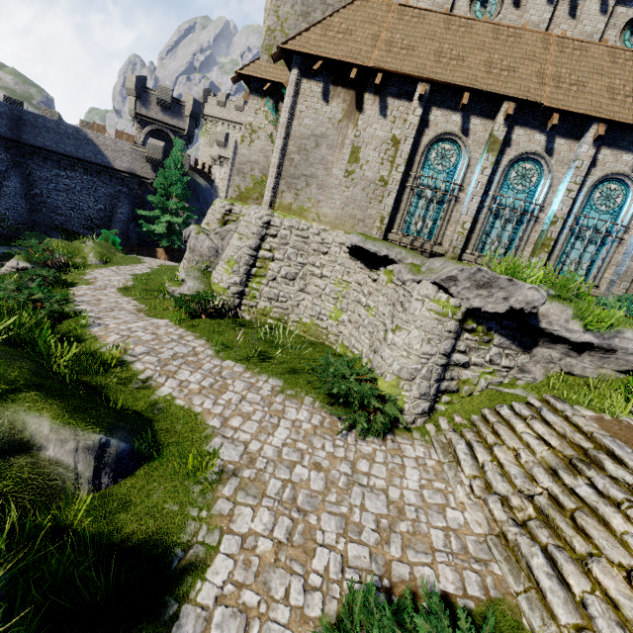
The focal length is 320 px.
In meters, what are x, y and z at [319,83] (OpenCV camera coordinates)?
(0.13, -8.93, 12.13)

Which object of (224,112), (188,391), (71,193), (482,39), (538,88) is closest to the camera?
(188,391)

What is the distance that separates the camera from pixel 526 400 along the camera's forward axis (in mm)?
8227

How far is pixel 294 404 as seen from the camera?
776 centimetres

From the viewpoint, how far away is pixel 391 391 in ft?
26.3

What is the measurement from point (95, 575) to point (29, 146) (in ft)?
121

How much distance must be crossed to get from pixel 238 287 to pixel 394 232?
264 inches

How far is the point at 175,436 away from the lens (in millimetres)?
5922

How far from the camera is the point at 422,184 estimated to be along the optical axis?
12.4 meters

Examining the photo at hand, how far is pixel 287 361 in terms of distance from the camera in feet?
32.1

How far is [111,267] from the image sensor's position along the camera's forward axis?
59.1ft

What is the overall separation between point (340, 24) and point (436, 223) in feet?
27.4

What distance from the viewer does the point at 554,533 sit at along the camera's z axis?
4988 millimetres

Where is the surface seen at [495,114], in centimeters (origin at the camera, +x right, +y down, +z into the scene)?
(643, -729, 1141)

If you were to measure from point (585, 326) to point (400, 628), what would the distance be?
8.06 metres

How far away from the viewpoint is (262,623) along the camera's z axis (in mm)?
3689

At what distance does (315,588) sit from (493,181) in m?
13.4

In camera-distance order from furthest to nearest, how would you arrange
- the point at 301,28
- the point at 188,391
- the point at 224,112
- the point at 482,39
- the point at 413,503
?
1. the point at 224,112
2. the point at 301,28
3. the point at 482,39
4. the point at 188,391
5. the point at 413,503

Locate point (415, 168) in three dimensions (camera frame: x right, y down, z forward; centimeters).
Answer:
(381, -566, 1212)

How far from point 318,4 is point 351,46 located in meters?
4.89

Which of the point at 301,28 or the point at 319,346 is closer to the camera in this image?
the point at 319,346

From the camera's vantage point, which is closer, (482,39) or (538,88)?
(538,88)

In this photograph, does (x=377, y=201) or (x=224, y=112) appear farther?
(x=224, y=112)
